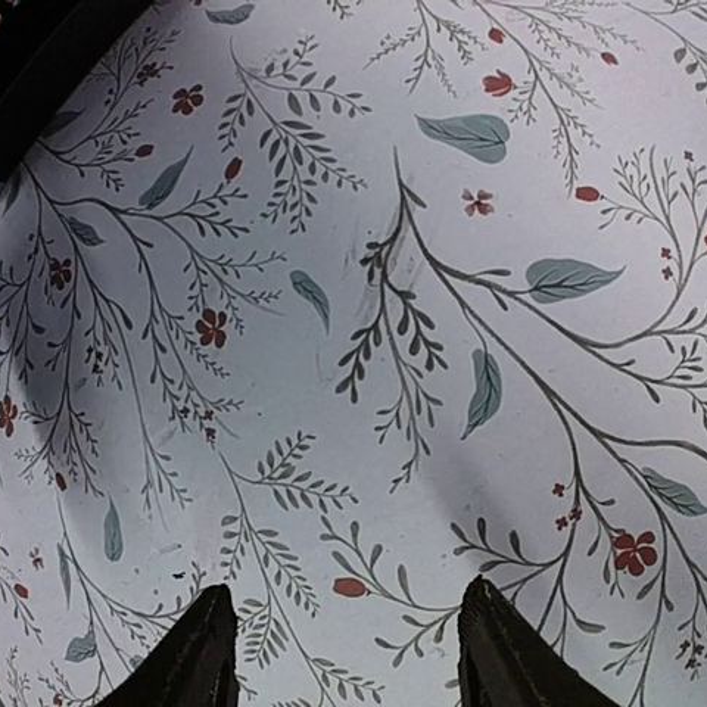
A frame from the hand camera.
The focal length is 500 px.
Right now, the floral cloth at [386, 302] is 9.7 cm from the gripper tips.
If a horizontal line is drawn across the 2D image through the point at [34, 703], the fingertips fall above it.
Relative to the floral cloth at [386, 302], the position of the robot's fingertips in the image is lower.
